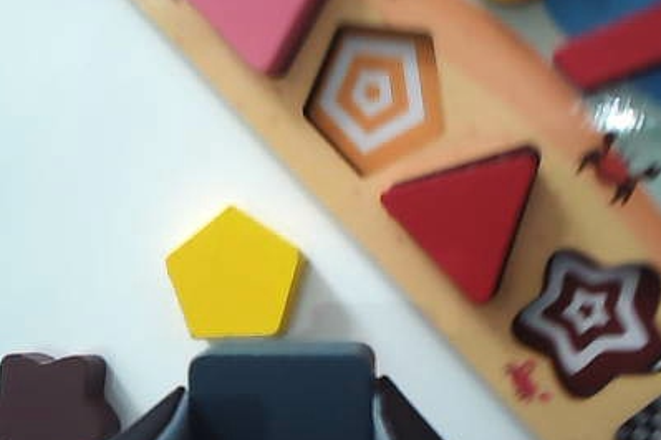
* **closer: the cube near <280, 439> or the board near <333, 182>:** cube
